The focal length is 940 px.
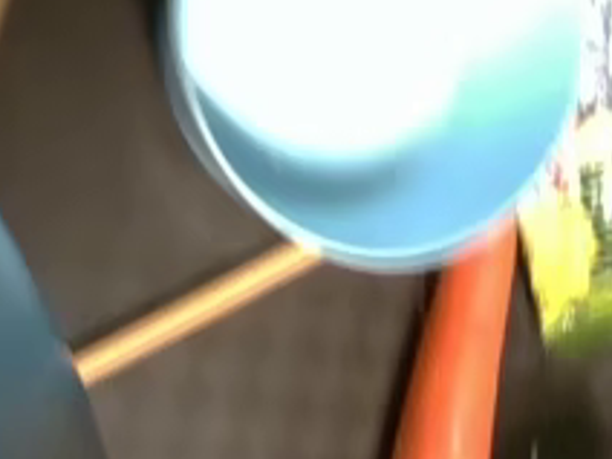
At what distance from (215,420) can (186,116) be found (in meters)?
0.093

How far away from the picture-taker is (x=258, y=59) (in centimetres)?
27.7

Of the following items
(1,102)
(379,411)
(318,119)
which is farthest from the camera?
(379,411)

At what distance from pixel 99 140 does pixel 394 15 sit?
95 mm

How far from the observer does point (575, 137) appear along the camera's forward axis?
12.21 inches

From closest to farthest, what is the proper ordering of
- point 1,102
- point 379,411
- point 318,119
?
point 1,102
point 318,119
point 379,411

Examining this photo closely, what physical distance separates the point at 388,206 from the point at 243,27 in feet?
0.213

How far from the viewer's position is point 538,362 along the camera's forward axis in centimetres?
33.4

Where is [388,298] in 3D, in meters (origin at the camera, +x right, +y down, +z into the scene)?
(0.024, 0.022, 0.307)

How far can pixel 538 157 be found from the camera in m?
0.268

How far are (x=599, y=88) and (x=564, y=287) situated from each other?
0.063 m

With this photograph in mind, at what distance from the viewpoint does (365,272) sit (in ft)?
0.993

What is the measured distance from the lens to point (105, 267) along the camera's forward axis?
261 millimetres

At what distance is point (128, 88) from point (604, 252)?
0.163 meters

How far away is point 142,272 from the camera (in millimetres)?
267

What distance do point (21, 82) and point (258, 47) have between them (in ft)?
0.227

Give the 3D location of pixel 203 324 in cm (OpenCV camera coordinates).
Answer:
(-3.1, 2.8, 27.6)

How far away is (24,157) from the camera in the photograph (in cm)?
25.1

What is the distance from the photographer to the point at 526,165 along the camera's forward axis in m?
0.267

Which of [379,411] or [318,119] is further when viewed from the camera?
[379,411]

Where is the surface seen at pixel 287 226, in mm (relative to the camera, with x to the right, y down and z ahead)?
(-6, -1, 235)

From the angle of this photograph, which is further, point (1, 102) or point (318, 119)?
point (318, 119)

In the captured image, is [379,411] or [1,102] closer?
[1,102]
